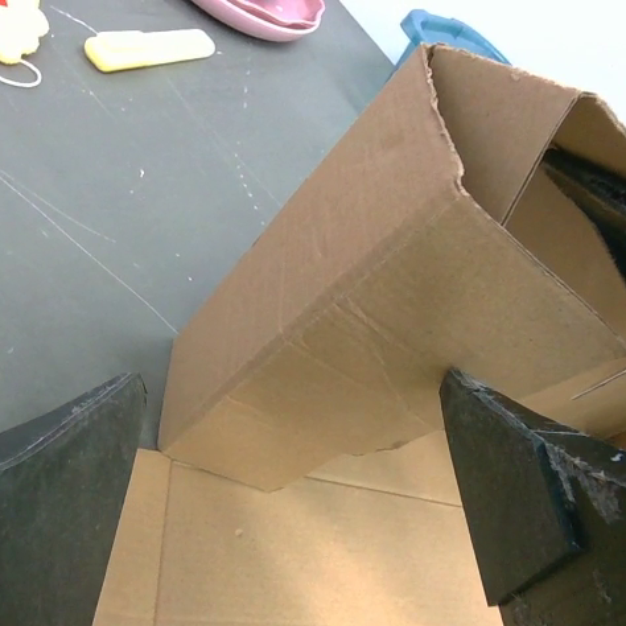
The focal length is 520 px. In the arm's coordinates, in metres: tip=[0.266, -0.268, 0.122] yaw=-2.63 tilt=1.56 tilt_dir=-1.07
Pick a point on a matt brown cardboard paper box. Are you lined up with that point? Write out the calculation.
Matt brown cardboard paper box: at (428, 254)
Going straight down, the gripper lands at: (157, 498)
Error right in the picture ≈ 0.005 m
Error up in the picture ≈ 0.009 m
Picture right, in the arm's axes = (cos(yaw), sin(yaw)) = (cos(-2.63), sin(-2.63)) = (-0.872, -0.490)
Picture up, in the arm's axes = (-sin(yaw), cos(yaw)) = (0.490, -0.872)
Move = error right × picture right + error up × picture up = 0.005 × (-0.872, -0.490) + 0.009 × (0.490, -0.872) = (0.000, -0.010) m
Goal = tip + move = (0.266, -0.268) + (0.000, -0.010) = (0.266, -0.278) m
Length of the move = √(0.000² + (-0.010)²) = 0.010 m
Lined up (within 0.02 m)? 0.010 < 0.02, so yes
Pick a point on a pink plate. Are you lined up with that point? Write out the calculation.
Pink plate: at (246, 19)
Going straight down, the gripper lands at: (157, 498)
Error right in the picture ≈ -0.005 m (as if seen from straight overhead; perspective puts the point's pixel right of the landing spot)
Error up in the picture ≈ 0.403 m
Picture right, in the arm's axes = (cos(yaw), sin(yaw)) = (cos(-2.63), sin(-2.63)) = (-0.872, -0.490)
Picture up, in the arm's axes = (-sin(yaw), cos(yaw)) = (0.490, -0.872)
Move = error right × picture right + error up × picture up = -0.005 × (-0.872, -0.490) + 0.403 × (0.490, -0.872) = (0.202, -0.349) m
Goal = tip + move = (0.266, -0.268) + (0.202, -0.349) = (0.468, -0.617) m
Length of the move = √(0.202² + (-0.349)²) = 0.403 m
Lined up (within 0.02 m)? 0.403 ≥ 0.02, so no
